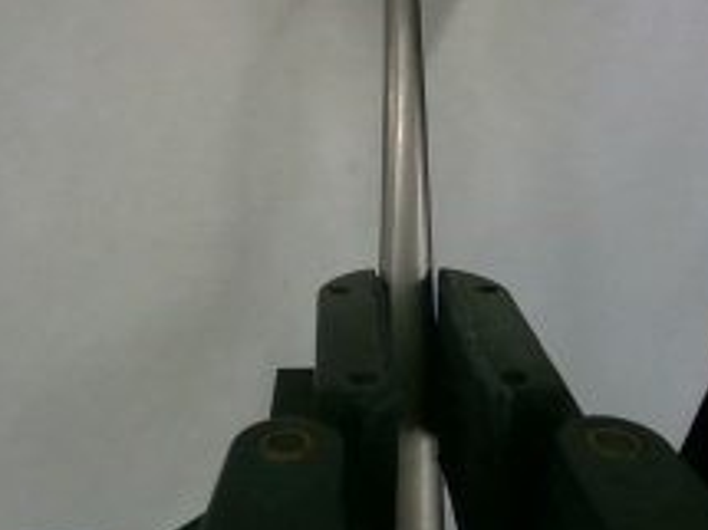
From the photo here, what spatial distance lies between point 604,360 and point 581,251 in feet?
0.076

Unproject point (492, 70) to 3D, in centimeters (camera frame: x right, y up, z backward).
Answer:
(2.8, 4.0, -14.8)

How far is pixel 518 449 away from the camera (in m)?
0.068

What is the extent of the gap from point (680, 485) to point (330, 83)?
10.6cm

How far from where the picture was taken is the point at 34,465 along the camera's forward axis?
0.130 m

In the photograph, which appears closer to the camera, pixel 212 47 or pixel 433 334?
pixel 433 334

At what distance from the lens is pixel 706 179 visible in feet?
0.509

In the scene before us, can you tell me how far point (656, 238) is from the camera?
15.3cm

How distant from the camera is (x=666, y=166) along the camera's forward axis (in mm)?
154

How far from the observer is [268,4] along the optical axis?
5.54 inches

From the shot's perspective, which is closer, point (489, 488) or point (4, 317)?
point (489, 488)

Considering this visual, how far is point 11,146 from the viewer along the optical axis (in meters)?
0.132

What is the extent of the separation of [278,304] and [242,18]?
5.6 cm

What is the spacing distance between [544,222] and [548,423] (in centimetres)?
8.7

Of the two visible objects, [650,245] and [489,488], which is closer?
[489,488]

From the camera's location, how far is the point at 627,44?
0.153 m

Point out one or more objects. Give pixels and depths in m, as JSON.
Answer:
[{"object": "handle", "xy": [406, 133], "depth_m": 0.100}]

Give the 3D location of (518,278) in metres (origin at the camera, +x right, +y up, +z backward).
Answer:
(0.034, -0.003, -0.147)
